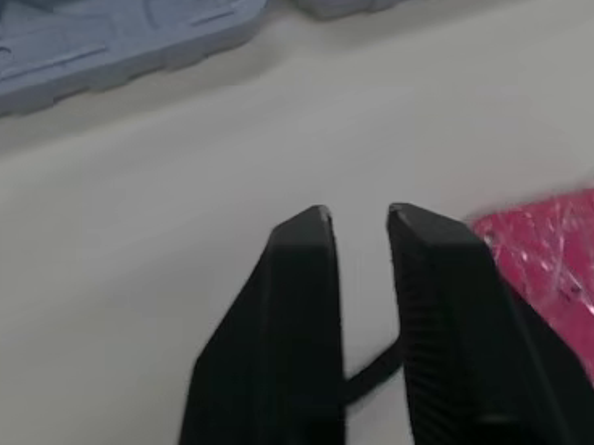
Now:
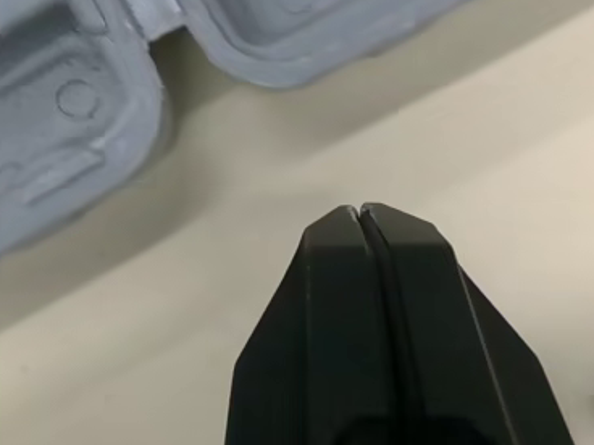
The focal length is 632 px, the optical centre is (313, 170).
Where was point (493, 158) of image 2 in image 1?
[428, 76]
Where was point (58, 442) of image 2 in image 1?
[158, 184]
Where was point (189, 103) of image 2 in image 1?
[266, 20]
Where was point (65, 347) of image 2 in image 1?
[172, 132]
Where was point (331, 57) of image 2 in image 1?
out of view
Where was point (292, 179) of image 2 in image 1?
[318, 66]
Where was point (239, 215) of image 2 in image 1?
[286, 79]
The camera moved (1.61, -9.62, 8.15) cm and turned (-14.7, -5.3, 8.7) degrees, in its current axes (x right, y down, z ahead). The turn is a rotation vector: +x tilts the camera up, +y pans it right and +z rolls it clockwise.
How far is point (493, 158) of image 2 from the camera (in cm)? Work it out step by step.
Match in image 1: (428, 76)
Lens distortion: small
With the camera's turn undone = (428, 76) rotated by (14.7, 5.3, -8.7) degrees = (471, -127)
Parallax in y = -127 - 158 = -285 px
Pixels from centre = -127 - 170 = -297 px
Depth = (focal length × move down - pixels from centre × move ahead) / parallax = (632 × (-9.62) - (-297) × 8.15) / (-285) = (-6079.84 - (-2420.55)) / (-285) = -3659.29 / (-285) = 12.8 cm
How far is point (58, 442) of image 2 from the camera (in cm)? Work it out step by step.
Match in image 1: (158, 184)
Lens distortion: small
With the camera's turn undone = (158, 184) rotated by (14.7, 5.3, -8.7) degrees = (208, 40)
Parallax in y = 40 - 442 = -402 px
Pixels from centre = 40 - 170 = -130 px
Depth = (focal length × move down - pixels from centre × move ahead) / parallax = (632 × (-9.62) - (-130) × 8.15) / (-402) = (-6079.84 - (-1059.5)) / (-402) = -5020.34 / (-402) = 12.5 cm
